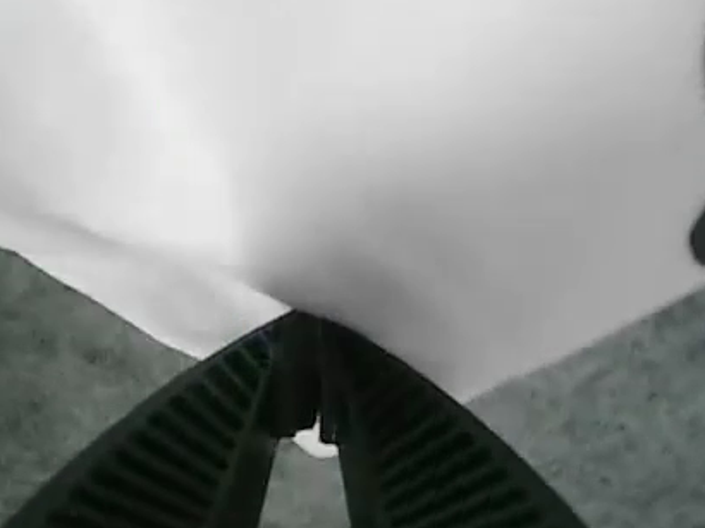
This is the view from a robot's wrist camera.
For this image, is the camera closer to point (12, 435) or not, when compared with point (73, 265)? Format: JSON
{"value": false}
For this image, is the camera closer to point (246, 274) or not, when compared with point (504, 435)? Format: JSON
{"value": true}
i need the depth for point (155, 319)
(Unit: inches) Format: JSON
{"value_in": 5.8}
